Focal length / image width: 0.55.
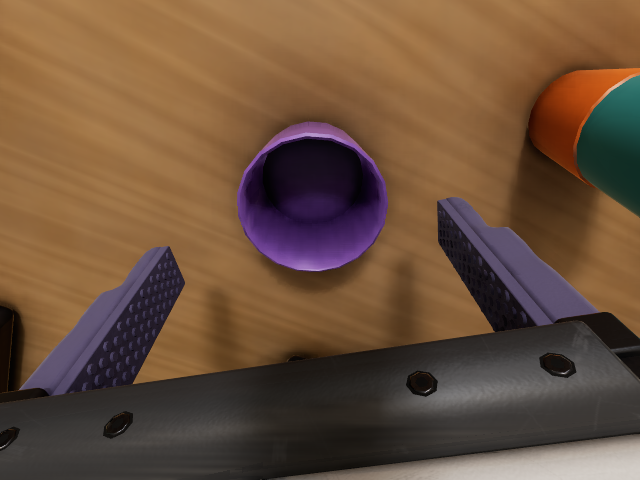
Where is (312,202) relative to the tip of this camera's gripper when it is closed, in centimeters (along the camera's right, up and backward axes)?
(0.2, 2.3, -5.9)

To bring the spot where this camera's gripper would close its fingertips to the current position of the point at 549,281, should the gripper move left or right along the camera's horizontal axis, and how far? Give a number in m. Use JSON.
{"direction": "right", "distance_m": 0.064}

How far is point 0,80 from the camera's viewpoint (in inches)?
7.08

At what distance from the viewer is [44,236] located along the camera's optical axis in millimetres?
222

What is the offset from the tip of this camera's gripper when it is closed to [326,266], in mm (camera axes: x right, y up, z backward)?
(10, -12, -30)

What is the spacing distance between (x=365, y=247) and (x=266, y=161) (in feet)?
0.241

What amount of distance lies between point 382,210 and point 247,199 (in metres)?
0.064

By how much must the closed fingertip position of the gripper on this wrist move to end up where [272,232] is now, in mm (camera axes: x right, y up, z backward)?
(-19, 6, -41)

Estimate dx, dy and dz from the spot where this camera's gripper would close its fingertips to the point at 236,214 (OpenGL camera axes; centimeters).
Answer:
(-4.4, 1.7, -6.5)

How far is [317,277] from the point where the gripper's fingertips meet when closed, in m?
0.091

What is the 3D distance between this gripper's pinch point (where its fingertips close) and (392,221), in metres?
0.087

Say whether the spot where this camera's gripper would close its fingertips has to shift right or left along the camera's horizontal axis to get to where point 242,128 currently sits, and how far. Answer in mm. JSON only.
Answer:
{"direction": "left", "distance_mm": 35}

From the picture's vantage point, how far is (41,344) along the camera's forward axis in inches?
10.42

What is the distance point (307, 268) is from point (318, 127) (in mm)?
69

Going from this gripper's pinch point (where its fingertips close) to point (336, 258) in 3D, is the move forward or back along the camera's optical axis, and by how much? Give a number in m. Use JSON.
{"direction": "forward", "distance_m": 0.034}

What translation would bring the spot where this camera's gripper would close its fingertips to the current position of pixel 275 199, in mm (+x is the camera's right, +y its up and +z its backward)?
(-19, 25, -58)

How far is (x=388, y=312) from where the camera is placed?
10.08 inches

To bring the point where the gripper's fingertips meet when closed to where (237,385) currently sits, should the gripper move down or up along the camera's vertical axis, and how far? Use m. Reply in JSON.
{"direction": "down", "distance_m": 0.024}

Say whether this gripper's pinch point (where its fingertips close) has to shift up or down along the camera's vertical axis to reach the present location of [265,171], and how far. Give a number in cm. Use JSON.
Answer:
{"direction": "up", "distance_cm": 4.0}

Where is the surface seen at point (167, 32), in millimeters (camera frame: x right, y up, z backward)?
(-72, 98, -171)
